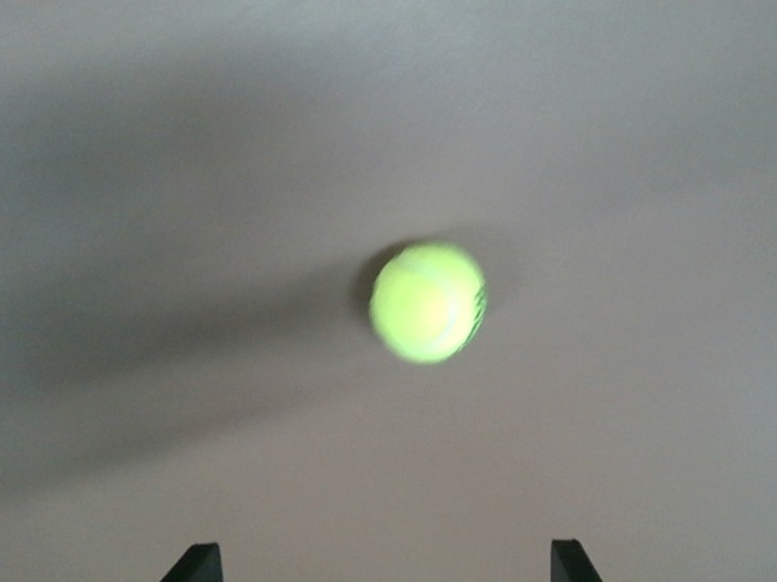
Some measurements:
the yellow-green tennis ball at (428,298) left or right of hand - right
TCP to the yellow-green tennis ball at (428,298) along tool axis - 14.9 centimeters
